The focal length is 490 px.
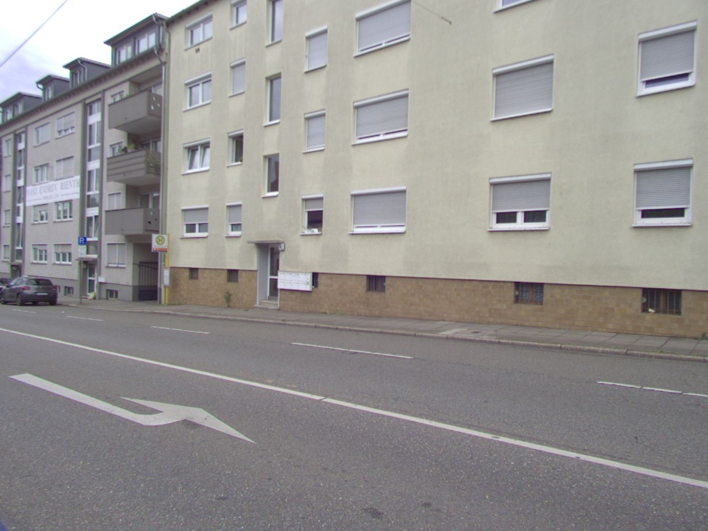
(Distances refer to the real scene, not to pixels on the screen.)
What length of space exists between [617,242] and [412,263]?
555 cm

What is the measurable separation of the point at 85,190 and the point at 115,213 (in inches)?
271

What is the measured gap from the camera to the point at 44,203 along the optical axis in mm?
33725

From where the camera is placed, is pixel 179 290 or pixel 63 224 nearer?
pixel 179 290

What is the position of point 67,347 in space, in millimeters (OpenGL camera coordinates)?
(-5670, -1580, -9637)

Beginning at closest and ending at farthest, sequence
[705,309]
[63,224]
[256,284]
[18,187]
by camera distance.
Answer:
[705,309]
[256,284]
[63,224]
[18,187]

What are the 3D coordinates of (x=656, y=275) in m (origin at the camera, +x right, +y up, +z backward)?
(6.67, -0.22, -10.67)

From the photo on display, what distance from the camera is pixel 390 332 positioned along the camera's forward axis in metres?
12.5

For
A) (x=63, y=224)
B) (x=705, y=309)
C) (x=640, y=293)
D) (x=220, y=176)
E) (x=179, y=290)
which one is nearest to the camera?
(x=705, y=309)

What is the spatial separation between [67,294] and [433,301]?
27042 mm

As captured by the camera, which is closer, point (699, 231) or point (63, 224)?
point (699, 231)

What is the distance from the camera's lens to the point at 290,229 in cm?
1804

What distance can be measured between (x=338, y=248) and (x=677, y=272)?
9.66 m

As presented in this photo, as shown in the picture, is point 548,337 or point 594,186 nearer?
point 548,337

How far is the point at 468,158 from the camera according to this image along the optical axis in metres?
13.5

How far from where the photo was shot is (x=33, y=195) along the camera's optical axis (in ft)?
115

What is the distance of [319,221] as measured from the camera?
18635 mm

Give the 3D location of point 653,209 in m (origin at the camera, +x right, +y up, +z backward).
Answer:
(6.79, 1.23, -11.00)

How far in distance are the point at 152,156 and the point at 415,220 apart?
15.2 metres

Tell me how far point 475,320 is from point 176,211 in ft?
51.6

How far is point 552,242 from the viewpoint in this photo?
1208cm

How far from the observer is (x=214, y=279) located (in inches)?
829

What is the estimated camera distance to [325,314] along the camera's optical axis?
17.0 meters
